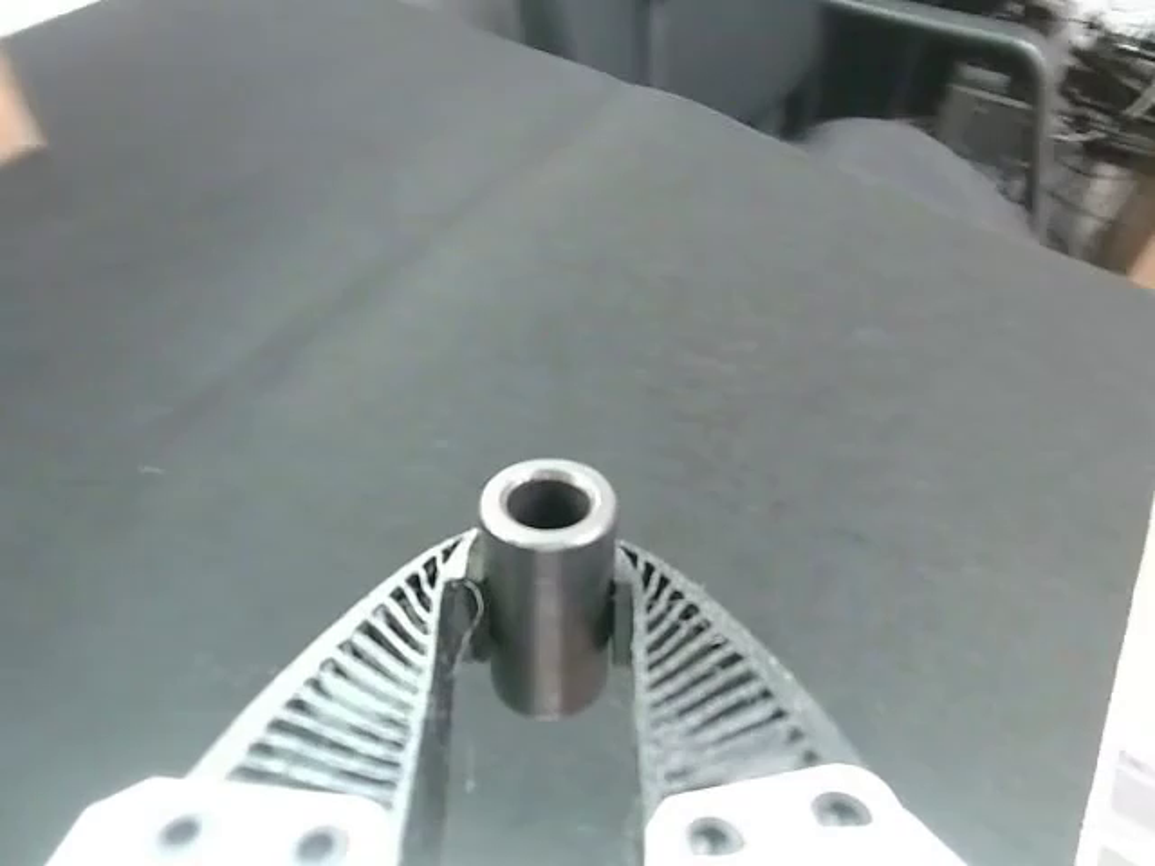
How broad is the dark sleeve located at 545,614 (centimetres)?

2.0

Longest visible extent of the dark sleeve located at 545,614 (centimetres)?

4.1

